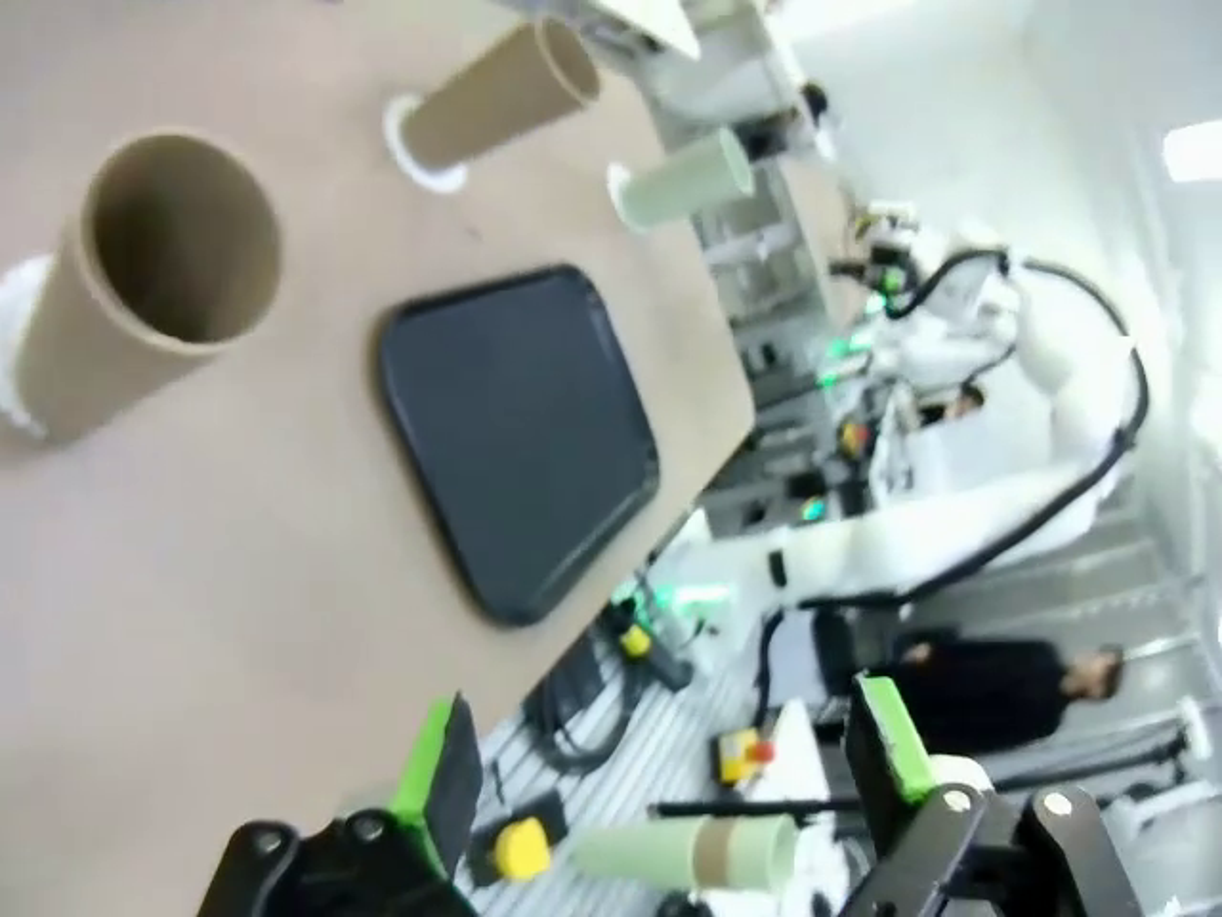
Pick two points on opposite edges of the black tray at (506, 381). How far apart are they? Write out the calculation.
Actual size ≈ 26.2 cm
Edge pixels: (470, 289), (579, 575)
Size in pixels = √((579 - 470)² + (575 - 289)²) = 306 px
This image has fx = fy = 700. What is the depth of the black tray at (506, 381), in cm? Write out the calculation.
Distance = focal length × actual size / size in pixels = 700 × 26.2 / 306 = 59.9 cm
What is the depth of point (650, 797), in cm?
90.0
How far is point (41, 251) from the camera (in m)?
0.264
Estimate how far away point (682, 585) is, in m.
1.047
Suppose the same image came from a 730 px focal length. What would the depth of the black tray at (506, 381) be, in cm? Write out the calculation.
Distance = focal length × actual size / size in pixels = 730 × 26.2 / 306 = 62.5 cm
